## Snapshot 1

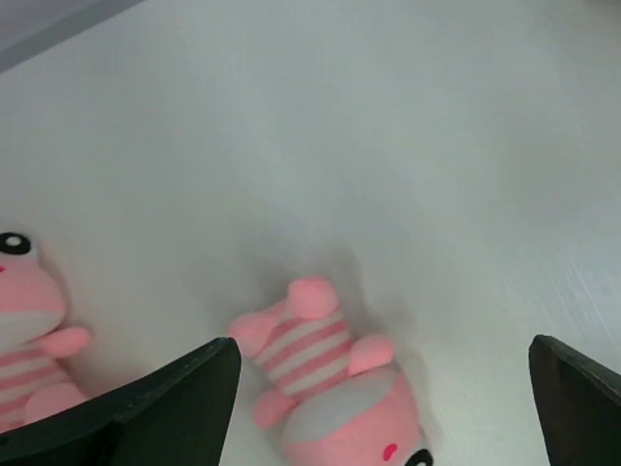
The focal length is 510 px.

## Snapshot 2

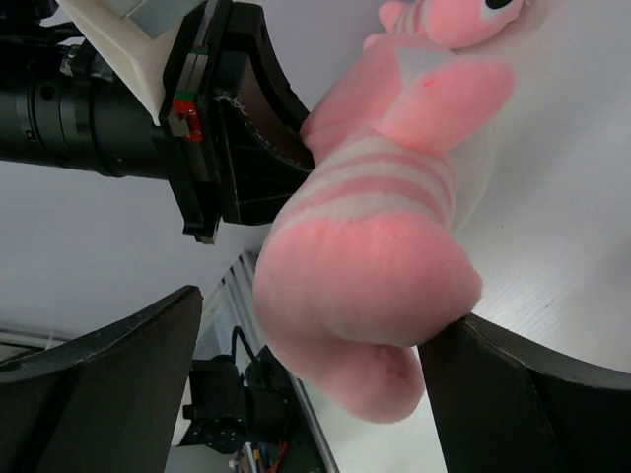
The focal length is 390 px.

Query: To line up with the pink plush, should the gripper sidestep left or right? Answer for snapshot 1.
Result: Left
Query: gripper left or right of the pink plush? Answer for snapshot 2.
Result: Left
